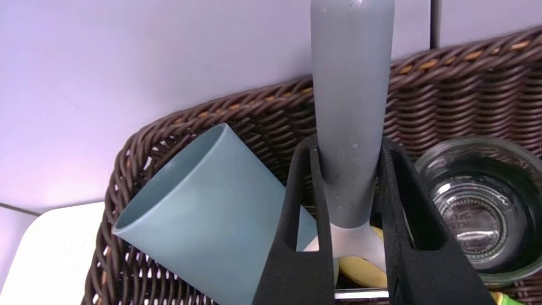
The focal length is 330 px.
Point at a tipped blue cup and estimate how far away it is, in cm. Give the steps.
Location: (201, 215)
Endpoints: (178, 276), (257, 158)
Span in pixels = √((257 − 178)² + (276 − 158)²) = 142 px
True span ≈ 6.5 cm
Depth = focal length × true span ÷ span in pixels = 330 × 6.5 ÷ 142 = 15.1 cm
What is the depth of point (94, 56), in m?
0.159
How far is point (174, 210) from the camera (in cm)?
13.4
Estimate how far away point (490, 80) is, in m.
0.162
